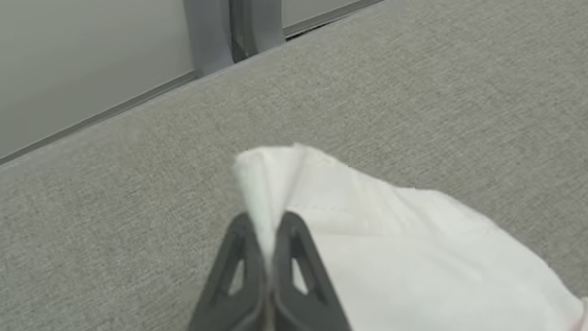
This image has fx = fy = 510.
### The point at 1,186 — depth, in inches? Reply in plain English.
In this image, the depth of the point at 1,186 is roughly 9.3 in.

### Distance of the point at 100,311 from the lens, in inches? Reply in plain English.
Seen from the camera, the point at 100,311 lies at a depth of 7.8 in.

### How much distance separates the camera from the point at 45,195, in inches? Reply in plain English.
The point at 45,195 is at a depth of 9.1 in.

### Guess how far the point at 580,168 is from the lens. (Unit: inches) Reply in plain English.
The depth at the point at 580,168 is 8.8 in.

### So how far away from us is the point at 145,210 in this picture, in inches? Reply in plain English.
Relative to the camera, the point at 145,210 sits at a depth of 8.8 in.

